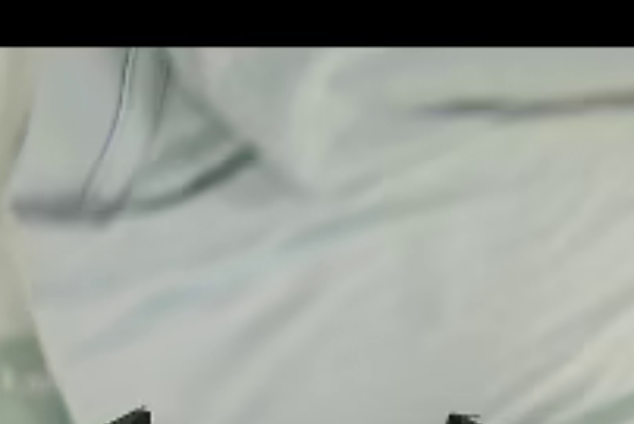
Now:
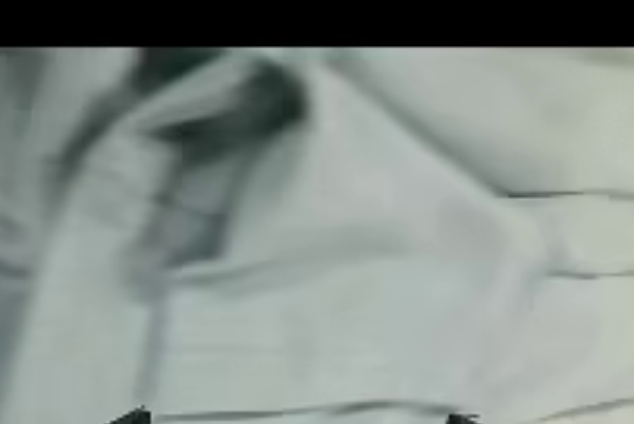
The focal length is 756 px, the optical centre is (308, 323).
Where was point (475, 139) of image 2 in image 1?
out of view
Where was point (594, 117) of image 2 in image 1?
out of view
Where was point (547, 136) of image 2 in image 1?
out of view
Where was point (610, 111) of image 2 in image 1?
out of view
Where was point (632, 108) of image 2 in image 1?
out of view
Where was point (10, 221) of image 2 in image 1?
out of view
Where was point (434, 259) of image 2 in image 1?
out of view
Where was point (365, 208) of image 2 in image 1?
out of view
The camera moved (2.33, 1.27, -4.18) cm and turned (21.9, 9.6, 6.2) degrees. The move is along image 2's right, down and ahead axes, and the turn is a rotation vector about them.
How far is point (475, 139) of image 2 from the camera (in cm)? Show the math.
In image 1: out of view, so can't triangulate
Depth by eye: about 34.5 cm
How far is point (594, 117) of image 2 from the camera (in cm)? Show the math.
In image 1: out of view, so can't triangulate
Depth by eye: about 38.9 cm
